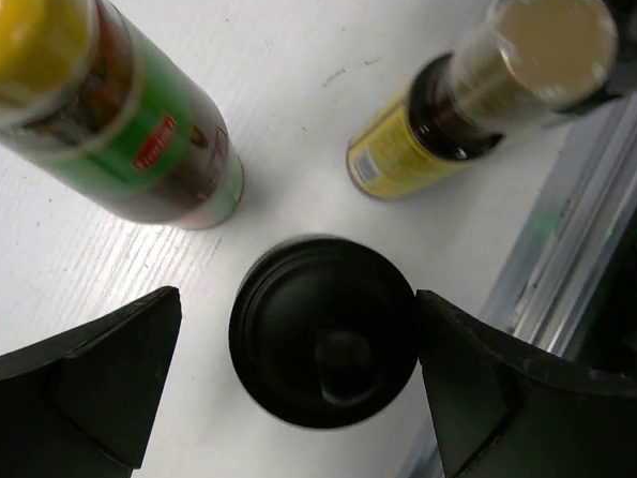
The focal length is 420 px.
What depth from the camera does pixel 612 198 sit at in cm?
25.5

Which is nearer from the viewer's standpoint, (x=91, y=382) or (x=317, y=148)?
(x=91, y=382)

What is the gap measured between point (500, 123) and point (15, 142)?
10.9 cm

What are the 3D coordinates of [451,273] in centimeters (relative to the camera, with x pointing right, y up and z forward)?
(7.8, -2.1, 24.9)

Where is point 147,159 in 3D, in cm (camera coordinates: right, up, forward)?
(-4.0, 1.9, 9.7)

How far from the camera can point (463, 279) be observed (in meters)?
0.25

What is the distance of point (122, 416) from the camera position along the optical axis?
0.342 feet

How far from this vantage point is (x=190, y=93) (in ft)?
0.37

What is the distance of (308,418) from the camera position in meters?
0.13

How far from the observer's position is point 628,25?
137mm

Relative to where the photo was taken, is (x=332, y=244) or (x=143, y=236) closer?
(x=332, y=244)

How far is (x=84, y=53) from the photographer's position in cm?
6.4

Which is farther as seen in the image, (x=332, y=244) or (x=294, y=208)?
(x=294, y=208)

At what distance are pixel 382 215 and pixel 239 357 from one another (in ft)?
0.46

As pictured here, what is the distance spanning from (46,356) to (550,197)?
0.872ft

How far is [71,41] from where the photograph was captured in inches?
2.40

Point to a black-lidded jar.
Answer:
(323,347)

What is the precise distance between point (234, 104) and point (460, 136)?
14.5cm
